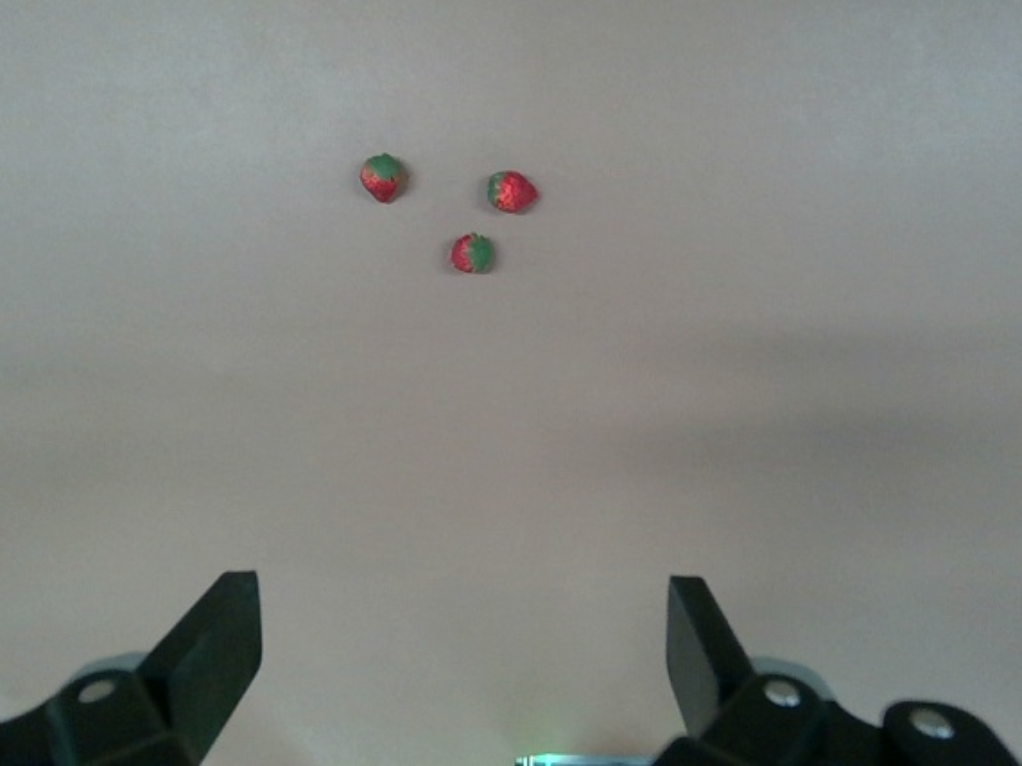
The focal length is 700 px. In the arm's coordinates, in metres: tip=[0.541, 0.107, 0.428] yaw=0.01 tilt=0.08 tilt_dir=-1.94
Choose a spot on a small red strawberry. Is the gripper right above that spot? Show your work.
Small red strawberry: at (510, 191)
Spot straight below the gripper: (515, 309)
Error right in the picture ≈ -0.002 m
Error up in the picture ≈ 0.098 m
Picture right, in the arm's axes = (cos(yaw), sin(yaw)) = (cos(0.01), sin(0.01)) = (1.000, 0.010)
Picture up, in the arm's axes = (-sin(yaw), cos(yaw)) = (-0.010, 1.000)
Move = error right * picture right + error up * picture up = -0.002 * (1.000, 0.010) + 0.098 * (-0.010, 1.000) = (-0.003, 0.098) m
New position = tip + move = (0.541, 0.107) + (-0.003, 0.098) = (0.538, 0.205) m
Length of the move = sqrt((-0.003)^2 + 0.098^2) = 0.098 m
Lined up (within 0.02 m)? 0.098 >= 0.02, so no
